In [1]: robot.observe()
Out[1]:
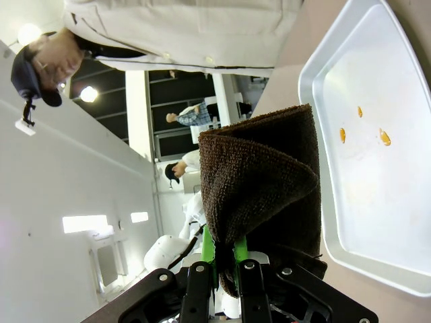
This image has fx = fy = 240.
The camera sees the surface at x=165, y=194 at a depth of 6.043 m.
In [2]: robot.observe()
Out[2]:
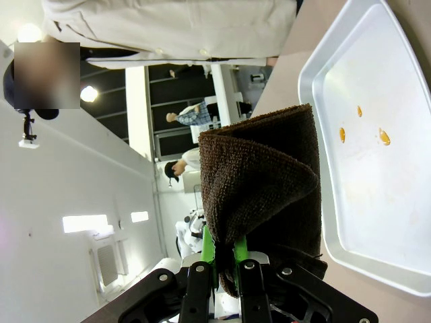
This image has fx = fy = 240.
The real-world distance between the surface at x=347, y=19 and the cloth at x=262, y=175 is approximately 0.289 m.
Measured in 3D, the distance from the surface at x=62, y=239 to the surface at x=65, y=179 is 0.638 m.
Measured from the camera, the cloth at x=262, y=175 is 0.115 m away.
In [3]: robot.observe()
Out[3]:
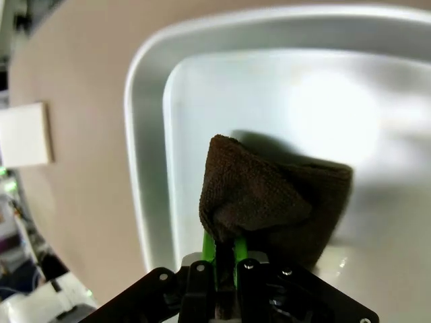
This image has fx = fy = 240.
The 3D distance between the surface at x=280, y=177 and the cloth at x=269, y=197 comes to 0.011 m.
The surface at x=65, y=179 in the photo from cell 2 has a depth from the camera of 2.265 m.
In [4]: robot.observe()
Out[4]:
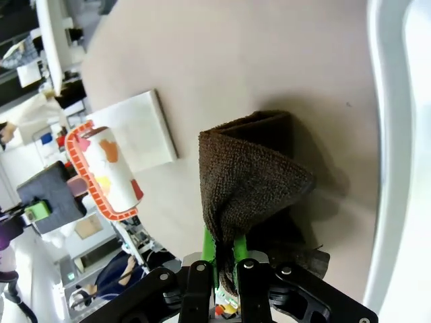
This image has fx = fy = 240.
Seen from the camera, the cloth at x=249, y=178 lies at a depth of 0.121 m.
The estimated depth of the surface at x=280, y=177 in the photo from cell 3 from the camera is 0.117 m.
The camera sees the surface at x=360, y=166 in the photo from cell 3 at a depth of 0.111 m.
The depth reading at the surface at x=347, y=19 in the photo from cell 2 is 0.255 m.
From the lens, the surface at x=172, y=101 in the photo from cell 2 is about 5.766 m away.
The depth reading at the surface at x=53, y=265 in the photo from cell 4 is 4.577 m.
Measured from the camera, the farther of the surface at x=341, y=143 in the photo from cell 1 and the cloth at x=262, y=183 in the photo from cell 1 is the surface at x=341, y=143 in the photo from cell 1.
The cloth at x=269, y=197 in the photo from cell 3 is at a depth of 0.118 m.
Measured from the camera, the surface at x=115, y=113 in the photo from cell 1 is 5.243 m away.
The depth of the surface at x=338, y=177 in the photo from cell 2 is 0.402 m.
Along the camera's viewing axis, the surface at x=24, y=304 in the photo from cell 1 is 1.215 m out.
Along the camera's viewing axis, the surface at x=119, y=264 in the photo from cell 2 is 3.107 m out.
